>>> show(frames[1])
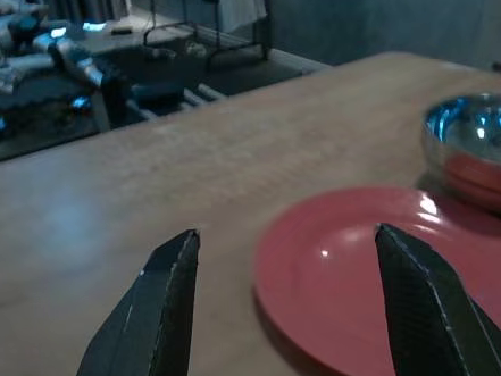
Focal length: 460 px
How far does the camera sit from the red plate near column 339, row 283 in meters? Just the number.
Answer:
0.322
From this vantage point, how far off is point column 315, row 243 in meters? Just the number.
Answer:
0.358
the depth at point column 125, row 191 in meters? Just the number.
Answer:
0.448
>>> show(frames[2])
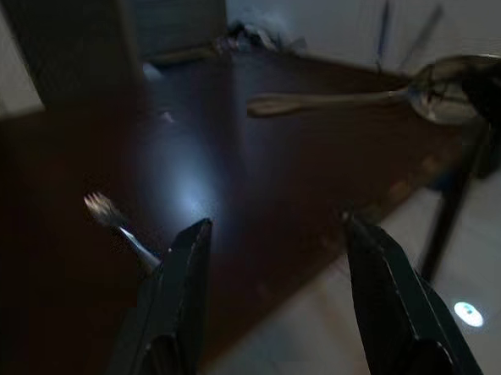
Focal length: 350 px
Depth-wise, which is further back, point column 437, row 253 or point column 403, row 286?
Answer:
point column 437, row 253
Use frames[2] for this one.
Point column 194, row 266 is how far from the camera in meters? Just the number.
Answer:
0.086
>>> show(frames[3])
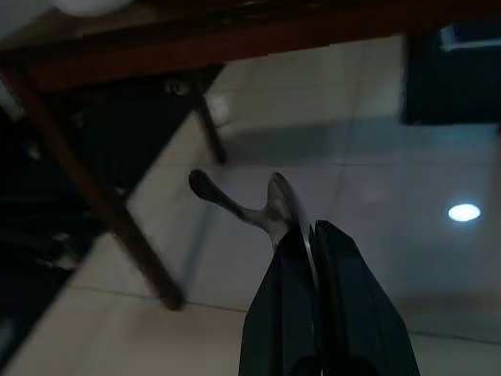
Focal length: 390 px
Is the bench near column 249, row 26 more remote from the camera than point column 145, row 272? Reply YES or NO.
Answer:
NO.
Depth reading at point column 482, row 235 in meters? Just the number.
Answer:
0.857
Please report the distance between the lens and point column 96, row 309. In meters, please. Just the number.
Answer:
0.952
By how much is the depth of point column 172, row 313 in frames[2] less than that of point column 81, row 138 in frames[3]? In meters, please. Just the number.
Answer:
0.594
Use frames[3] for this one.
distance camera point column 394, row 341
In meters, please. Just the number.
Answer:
0.068
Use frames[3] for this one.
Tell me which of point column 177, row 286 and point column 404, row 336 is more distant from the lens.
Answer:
point column 177, row 286
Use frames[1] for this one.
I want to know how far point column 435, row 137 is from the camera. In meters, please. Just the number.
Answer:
0.377
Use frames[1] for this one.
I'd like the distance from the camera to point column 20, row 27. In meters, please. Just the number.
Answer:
1.482
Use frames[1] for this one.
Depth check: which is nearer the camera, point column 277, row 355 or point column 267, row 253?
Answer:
point column 277, row 355
